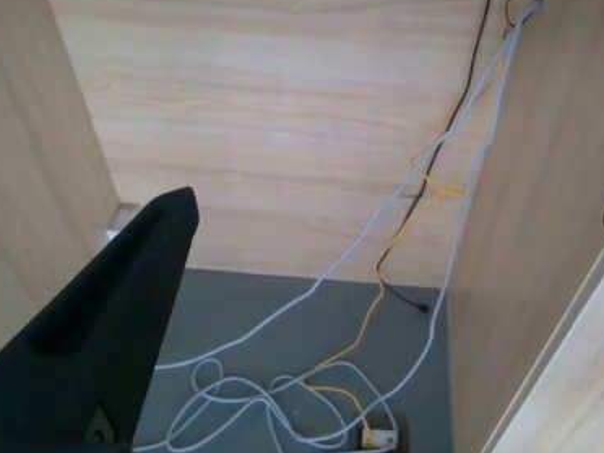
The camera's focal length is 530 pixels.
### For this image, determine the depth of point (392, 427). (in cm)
99.0 centimetres.

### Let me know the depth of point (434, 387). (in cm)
103.0 centimetres.

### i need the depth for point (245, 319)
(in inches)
45.1 inches.

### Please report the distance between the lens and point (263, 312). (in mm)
1154 millimetres.

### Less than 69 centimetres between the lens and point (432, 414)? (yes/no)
No.

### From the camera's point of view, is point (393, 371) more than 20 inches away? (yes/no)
Yes.

